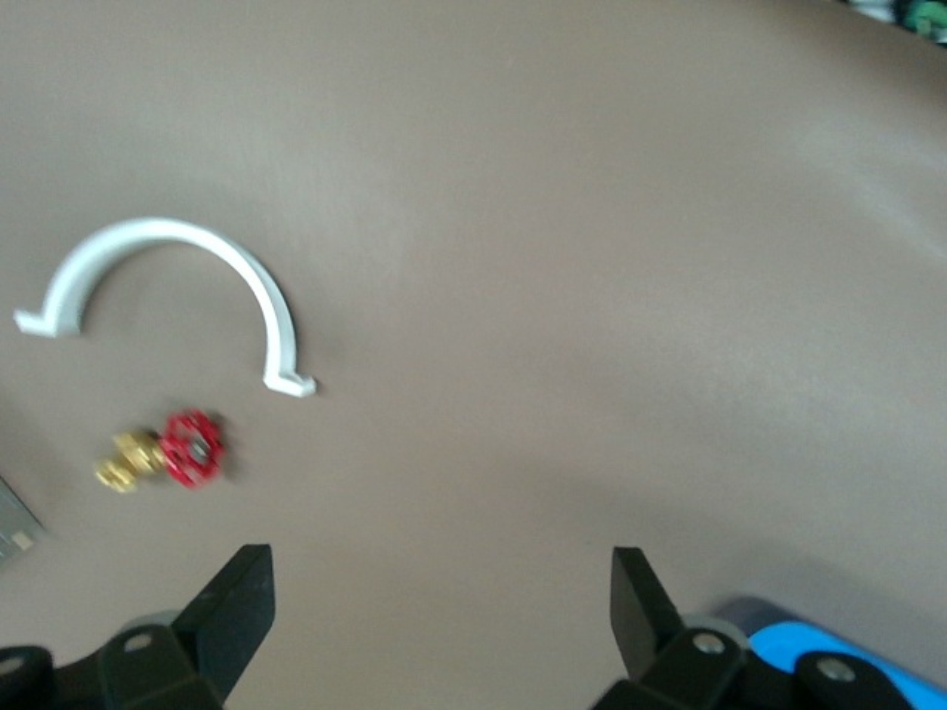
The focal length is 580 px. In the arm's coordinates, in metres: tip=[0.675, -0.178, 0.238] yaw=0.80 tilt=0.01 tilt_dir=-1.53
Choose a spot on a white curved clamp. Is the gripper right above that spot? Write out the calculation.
White curved clamp: at (175, 231)
Where the gripper would land: (467, 415)
Offset right in the image: about -0.193 m
Offset up in the image: about 0.131 m
Image right, in the arm's axes = (cos(yaw), sin(yaw)) = (cos(0.80), sin(0.80)) = (0.697, 0.717)
Image up, in the arm's axes = (-sin(yaw), cos(yaw)) = (-0.717, 0.697)
Move = offset right * image right + offset up * image up = -0.193 * (0.697, 0.717) + 0.131 * (-0.717, 0.697) = (-0.228, -0.047) m
Goal = tip + move = (0.675, -0.178) + (-0.228, -0.047) = (0.447, -0.225) m
Length of the move = sqrt((-0.228)^2 + (-0.047)^2) = 0.233 m
Lined up (within 0.02 m)? 0.233 >= 0.02, so no
